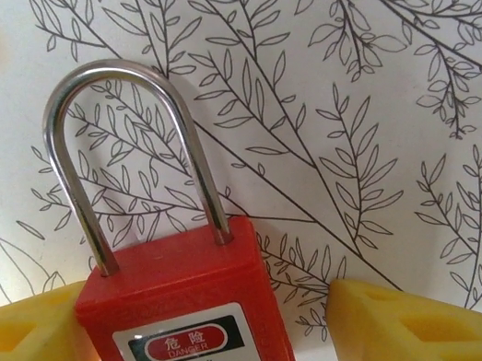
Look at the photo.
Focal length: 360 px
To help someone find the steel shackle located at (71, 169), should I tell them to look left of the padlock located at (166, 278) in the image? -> Yes
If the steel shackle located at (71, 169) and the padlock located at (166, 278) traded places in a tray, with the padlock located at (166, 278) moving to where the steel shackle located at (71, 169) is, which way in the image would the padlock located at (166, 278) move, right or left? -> Left
